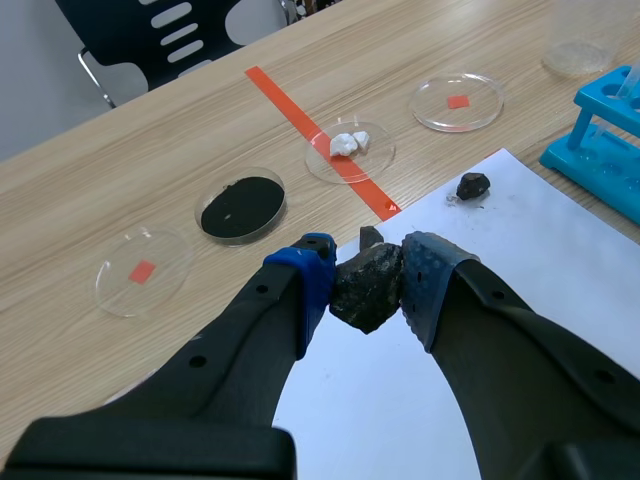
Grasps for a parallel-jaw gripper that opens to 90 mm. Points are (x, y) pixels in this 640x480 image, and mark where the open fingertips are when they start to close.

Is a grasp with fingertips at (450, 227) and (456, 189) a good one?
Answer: No

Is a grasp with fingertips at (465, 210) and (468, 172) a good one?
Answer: Yes

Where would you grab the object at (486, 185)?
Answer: [[462, 219], [467, 164]]

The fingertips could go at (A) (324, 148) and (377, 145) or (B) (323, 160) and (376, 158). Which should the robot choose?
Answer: A

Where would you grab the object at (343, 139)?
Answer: [[309, 162], [391, 132]]

